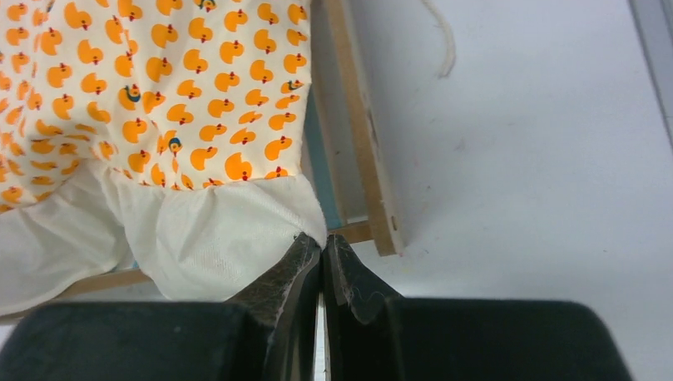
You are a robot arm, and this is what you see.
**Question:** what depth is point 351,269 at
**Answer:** 10 cm.

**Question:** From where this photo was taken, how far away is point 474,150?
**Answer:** 38 cm.

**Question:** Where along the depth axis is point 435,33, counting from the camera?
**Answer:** 40 cm.

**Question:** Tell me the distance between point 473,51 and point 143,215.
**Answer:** 36 cm.

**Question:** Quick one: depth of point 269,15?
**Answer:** 26 cm.

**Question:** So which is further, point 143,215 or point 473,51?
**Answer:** Point 473,51.

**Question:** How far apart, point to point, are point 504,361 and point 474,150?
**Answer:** 37 cm.

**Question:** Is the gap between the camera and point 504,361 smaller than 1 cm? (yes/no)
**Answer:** No.

